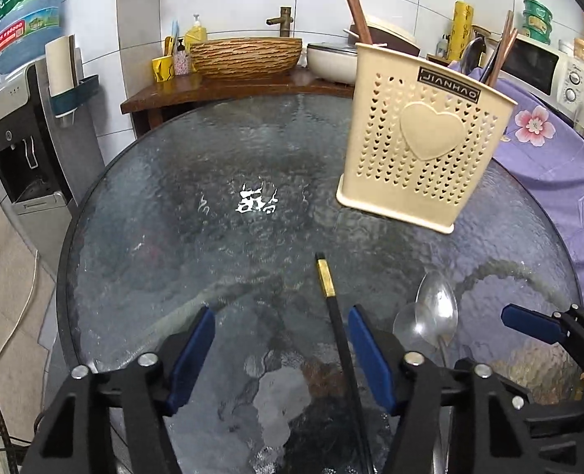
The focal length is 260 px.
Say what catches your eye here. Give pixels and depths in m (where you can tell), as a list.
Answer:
- round glass table (208,253)
- wooden shelf (221,87): 0.625 m
- cream perforated utensil holder (419,141): 0.183 m
- purple flowered cloth (564,171)
- black chopstick (341,336): 0.159 m
- spoon (433,315): 0.154 m

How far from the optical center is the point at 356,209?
0.254 meters

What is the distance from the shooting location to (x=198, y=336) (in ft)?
0.291

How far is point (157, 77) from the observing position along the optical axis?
764 millimetres

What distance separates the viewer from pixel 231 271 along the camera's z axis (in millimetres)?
192

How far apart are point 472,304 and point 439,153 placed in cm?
13.5

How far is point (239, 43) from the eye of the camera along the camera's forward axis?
0.557 metres

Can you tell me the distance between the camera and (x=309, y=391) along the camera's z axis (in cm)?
13.3

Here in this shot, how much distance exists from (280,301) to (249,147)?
0.246m

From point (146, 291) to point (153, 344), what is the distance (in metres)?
0.046

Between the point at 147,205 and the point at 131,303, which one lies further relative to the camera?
the point at 147,205

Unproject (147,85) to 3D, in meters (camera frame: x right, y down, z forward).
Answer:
(-0.555, -0.599, 0.745)

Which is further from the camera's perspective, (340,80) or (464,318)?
(340,80)

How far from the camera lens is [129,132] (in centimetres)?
71.3

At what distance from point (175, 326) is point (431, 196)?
246 mm

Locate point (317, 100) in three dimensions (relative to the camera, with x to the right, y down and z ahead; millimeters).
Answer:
(64, -330, 548)

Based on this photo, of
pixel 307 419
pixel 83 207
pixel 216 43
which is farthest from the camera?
pixel 216 43

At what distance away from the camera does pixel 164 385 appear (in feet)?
0.199
